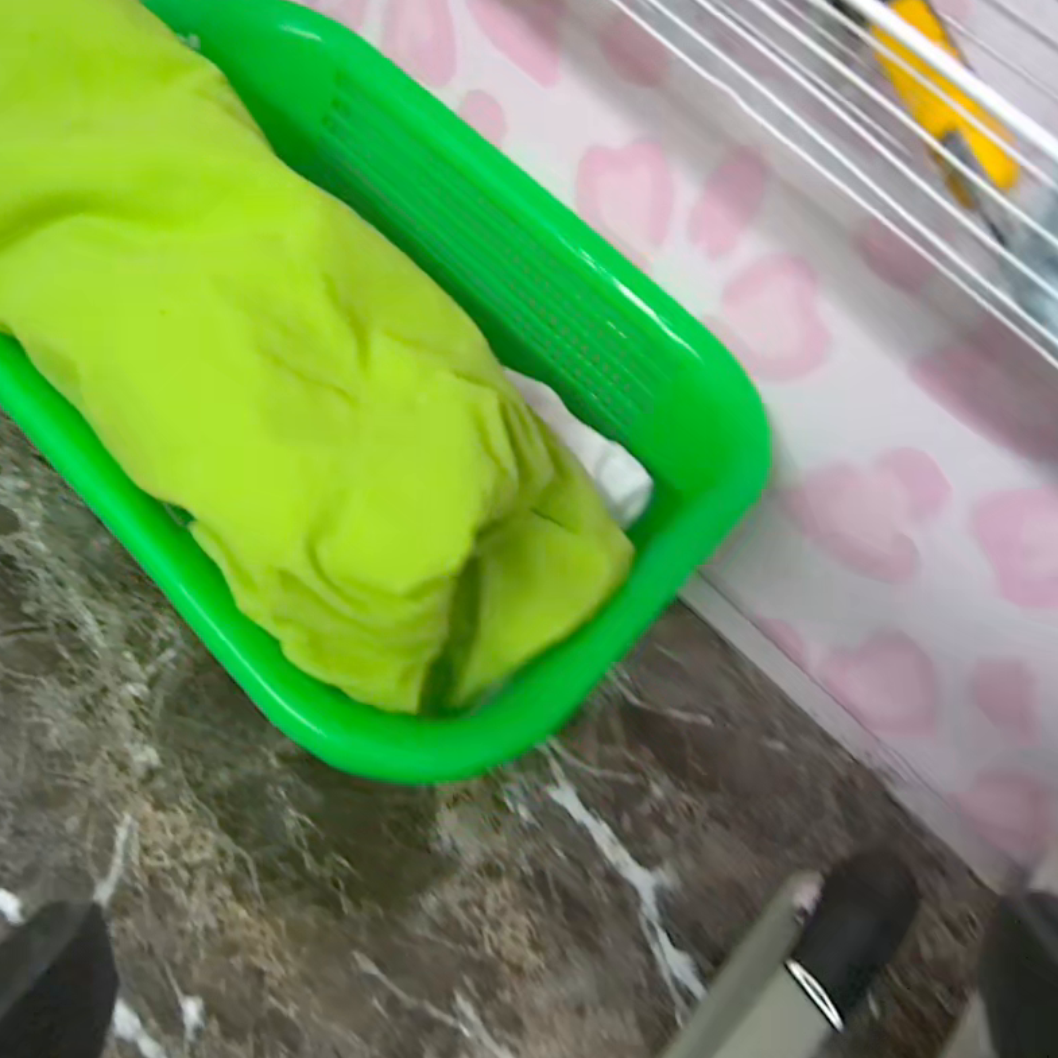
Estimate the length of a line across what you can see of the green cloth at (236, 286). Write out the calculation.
Physical size ~ 9.9 cm
Opposite edges: (92, 424), (331, 197)
Size in pixels = sqrt((331 - 92)**2 + (424 - 197)**2) = 330 px
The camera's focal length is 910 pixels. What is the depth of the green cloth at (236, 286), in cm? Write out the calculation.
Depth = focal length * physical size / size in pixels = 910 * 9.9 / 330 = 27.3 cm
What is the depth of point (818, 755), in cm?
43.1
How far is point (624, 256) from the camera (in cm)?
45.4
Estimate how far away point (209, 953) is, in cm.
30.3
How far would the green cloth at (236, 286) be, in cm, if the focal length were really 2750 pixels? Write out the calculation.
Depth = focal length * physical size / size in pixels = 2750 * 9.9 / 330 = 82.5 cm
